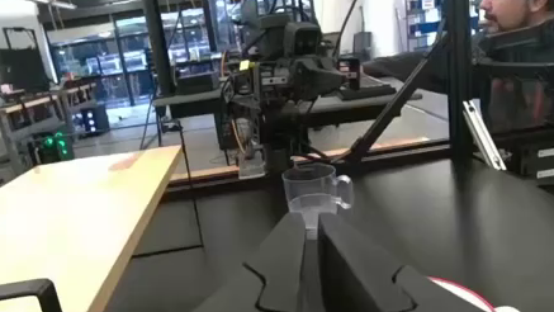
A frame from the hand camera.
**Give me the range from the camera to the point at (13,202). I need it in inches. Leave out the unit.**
16.4

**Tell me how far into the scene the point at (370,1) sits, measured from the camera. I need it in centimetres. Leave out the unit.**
455.8

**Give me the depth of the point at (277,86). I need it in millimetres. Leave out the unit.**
608

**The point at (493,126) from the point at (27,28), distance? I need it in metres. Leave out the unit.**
5.278

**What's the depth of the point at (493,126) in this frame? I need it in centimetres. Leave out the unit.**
86.6

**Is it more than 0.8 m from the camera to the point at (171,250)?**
no

